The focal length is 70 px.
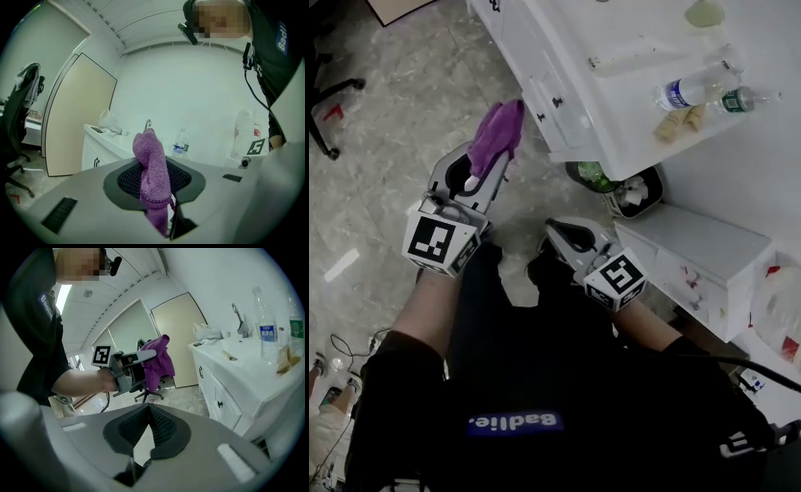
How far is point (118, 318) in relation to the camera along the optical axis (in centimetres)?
218.8

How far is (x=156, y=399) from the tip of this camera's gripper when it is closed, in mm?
1380

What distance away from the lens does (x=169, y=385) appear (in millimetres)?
1646

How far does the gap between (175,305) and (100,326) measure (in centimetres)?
294.0

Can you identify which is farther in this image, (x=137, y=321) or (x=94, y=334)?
(x=94, y=334)

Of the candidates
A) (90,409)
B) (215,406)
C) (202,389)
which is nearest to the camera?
(215,406)

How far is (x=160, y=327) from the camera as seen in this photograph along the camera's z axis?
4.481 feet

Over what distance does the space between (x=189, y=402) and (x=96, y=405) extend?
2607 millimetres

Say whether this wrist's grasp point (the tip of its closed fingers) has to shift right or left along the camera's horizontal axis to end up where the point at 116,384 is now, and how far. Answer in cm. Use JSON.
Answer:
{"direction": "left", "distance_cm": 9.7}

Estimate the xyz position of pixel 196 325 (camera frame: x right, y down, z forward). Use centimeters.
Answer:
(50.0, -49.8, 67.5)

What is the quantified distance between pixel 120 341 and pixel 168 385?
88.07 inches

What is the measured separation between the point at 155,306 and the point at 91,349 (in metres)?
3.678

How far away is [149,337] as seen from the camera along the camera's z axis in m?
2.051

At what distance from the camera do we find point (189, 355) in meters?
1.231

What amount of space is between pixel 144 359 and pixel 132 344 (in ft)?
7.732

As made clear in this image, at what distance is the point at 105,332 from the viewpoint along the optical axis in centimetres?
258.9

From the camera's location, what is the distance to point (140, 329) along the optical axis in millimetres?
2063

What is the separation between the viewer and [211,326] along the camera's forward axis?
917 millimetres

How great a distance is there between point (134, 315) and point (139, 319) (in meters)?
0.283

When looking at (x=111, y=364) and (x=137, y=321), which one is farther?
(x=137, y=321)

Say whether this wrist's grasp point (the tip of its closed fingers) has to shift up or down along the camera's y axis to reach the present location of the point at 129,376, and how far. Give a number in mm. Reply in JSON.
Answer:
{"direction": "up", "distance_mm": 32}

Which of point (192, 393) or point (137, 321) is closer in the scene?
point (192, 393)

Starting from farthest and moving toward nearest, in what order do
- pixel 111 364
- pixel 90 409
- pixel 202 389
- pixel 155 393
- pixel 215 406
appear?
pixel 90 409
pixel 155 393
pixel 202 389
pixel 215 406
pixel 111 364

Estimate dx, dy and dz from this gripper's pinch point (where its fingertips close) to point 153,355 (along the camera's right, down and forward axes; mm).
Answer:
(10, -95, 103)

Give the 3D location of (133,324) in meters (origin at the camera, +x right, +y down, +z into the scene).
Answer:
(-0.607, -1.431, 2.090)

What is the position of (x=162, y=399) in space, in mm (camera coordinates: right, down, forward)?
(182, 570, 1287)

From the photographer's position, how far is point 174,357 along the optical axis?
1353 millimetres
